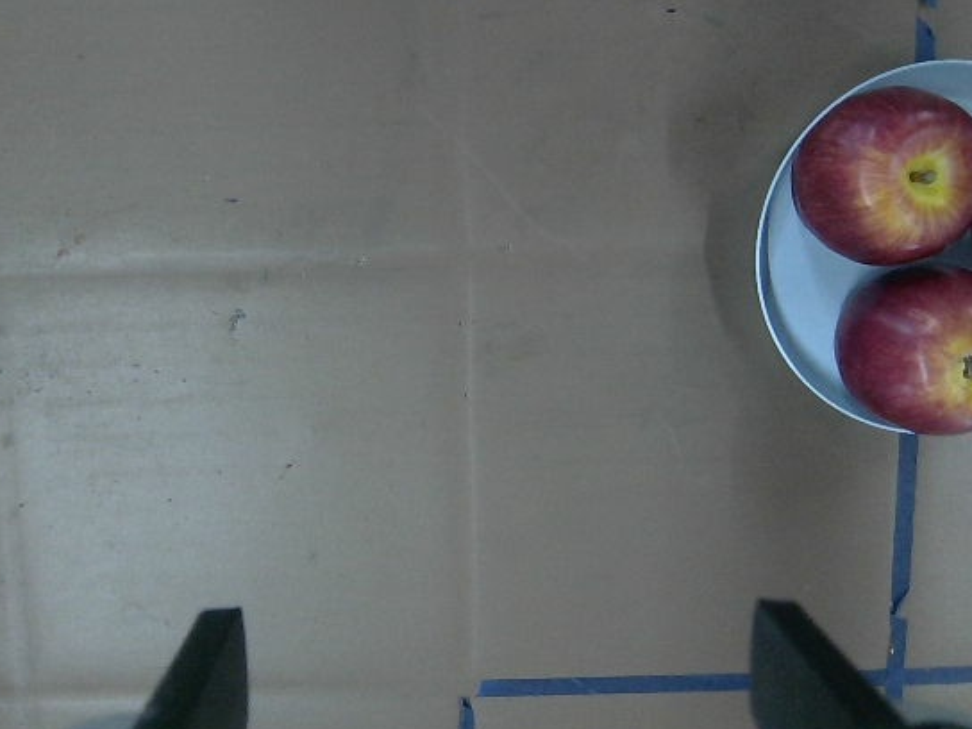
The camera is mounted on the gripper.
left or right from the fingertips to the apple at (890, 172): right
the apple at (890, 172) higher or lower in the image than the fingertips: higher
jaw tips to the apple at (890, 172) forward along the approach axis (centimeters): 20.1
